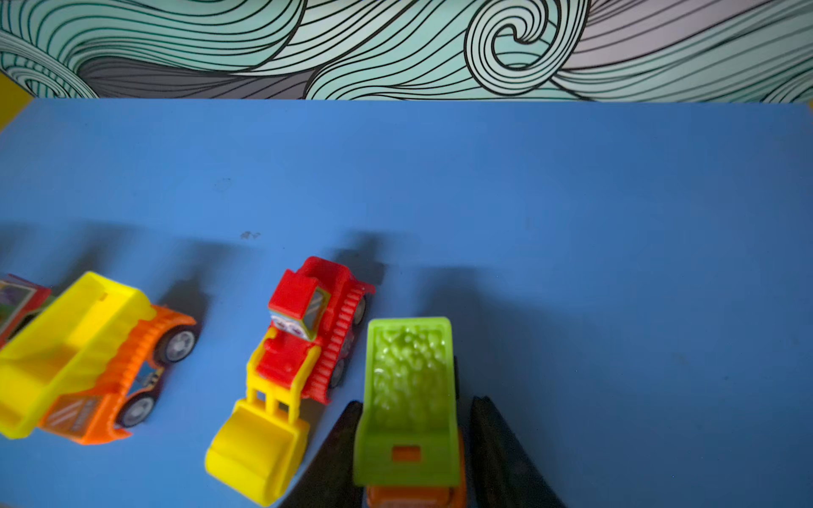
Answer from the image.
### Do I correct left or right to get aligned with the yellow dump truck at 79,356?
left

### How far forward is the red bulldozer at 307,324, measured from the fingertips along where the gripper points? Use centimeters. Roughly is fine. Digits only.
1

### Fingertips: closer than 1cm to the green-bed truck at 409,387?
No

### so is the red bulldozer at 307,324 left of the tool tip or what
Yes

